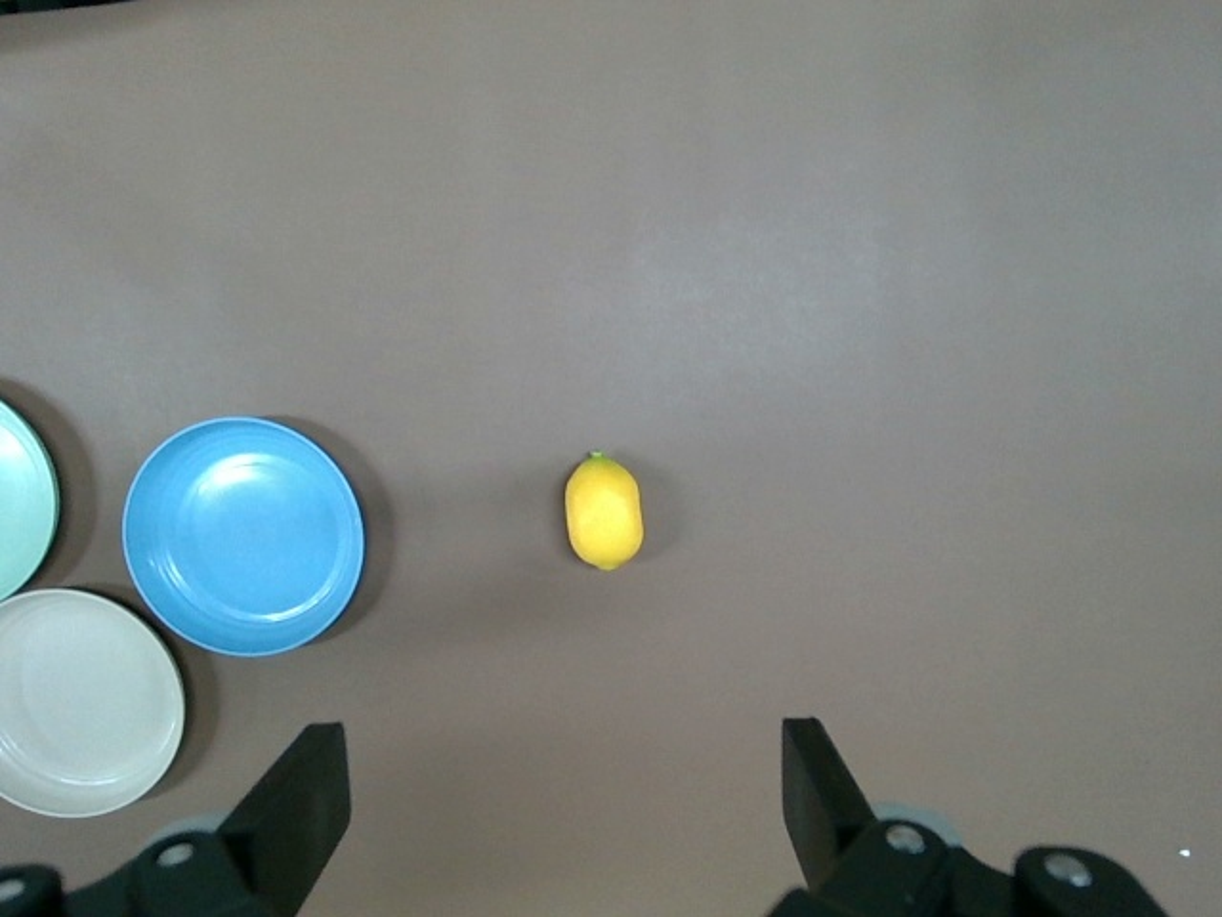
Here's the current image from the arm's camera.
Does the lemon measure less than 10 cm from side to side?
A) No
B) Yes
Answer: B
Looking at this picture, how long is the lemon?
A) 17.4 cm
B) 9.3 cm
C) 5.0 cm
Answer: B
How far is the lemon at (x=606, y=512) from the beige plate at (x=79, y=705)?
A) 49.8 cm
B) 10.0 cm
C) 17.1 cm
D) 29.2 cm
Answer: A
What's the z-distance of the lemon from the camera?
A) 135.2 cm
B) 87.2 cm
C) 56.3 cm
D) 36.3 cm
Answer: C
